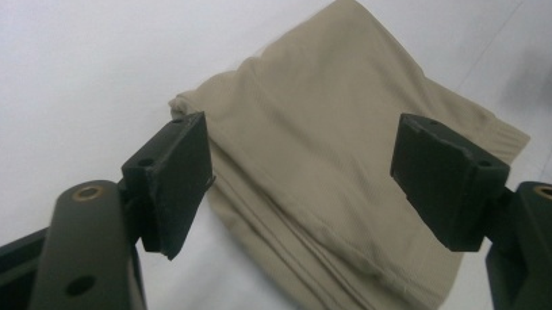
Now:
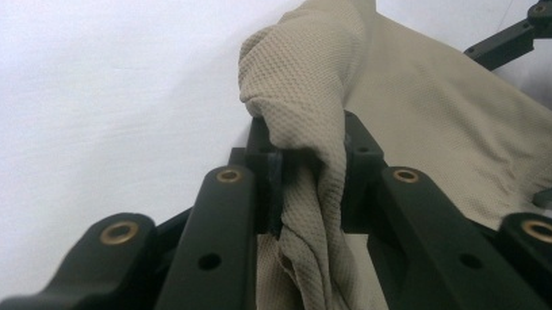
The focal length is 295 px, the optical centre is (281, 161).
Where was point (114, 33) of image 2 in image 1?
[179, 42]
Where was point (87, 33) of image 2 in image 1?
[161, 41]
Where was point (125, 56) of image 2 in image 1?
[185, 58]
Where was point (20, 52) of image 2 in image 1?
[119, 52]
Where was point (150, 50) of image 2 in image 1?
[203, 55]
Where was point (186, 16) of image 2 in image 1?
[229, 32]
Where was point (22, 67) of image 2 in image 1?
[119, 61]
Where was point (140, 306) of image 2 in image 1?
on the gripper
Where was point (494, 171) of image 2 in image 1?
hidden
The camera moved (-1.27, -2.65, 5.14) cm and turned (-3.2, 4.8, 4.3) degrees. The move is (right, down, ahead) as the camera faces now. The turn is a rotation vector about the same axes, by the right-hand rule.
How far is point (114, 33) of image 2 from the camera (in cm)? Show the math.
Same point in image 1: (179, 42)
Lens distortion: small
Corrected for the turn = (179, 42) rotated by (3.2, -4.8, -4.3) degrees = (138, 27)
Disparity in x = 138 - 114 = 24 px
Pixels from centre = 138 - 281 = -143 px
Depth = (focal length * move right - pixels from centre * move ahead) / disparity = (295 * (-1.27) - (-143) * 5.14) / 24 = (-374.65 - (-735.02)) / 24 = 360.37 / 24 = 15.0 cm
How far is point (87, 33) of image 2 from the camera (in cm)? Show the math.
Same point in image 1: (161, 41)
Lens distortion: small
Corrected for the turn = (161, 41) rotated by (3.2, -4.8, -4.3) degrees = (118, 27)
Disparity in x = 118 - 87 = 31 px
Pixels from centre = 118 - 281 = -163 px
Depth = (focal length * move right - pixels from centre * move ahead) / disparity = (295 * (-1.27) - (-163) * 5.14) / 31 = (-374.65 - (-837.82)) / 31 = 463.17 / 31 = 14.9 cm
